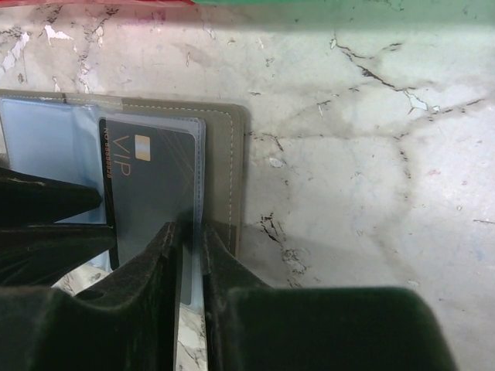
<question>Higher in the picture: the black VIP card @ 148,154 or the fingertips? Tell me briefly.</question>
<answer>The black VIP card @ 148,154 is higher in the picture.</answer>
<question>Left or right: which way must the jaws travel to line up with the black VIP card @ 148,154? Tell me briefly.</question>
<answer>Easy: left.</answer>
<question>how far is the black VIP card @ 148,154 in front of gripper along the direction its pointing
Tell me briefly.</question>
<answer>0.030 m from the fingertips.</answer>
